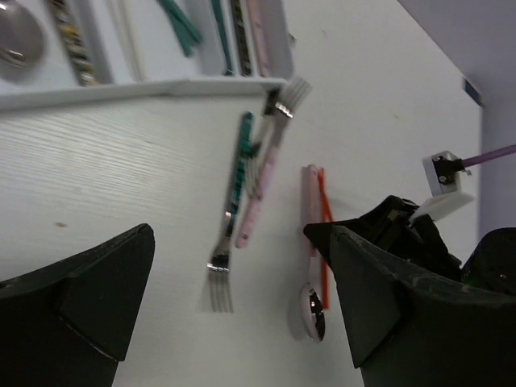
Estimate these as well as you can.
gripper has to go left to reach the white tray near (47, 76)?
Yep.

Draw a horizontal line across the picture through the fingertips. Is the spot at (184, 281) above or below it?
Below.

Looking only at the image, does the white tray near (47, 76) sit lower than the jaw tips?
Nope.

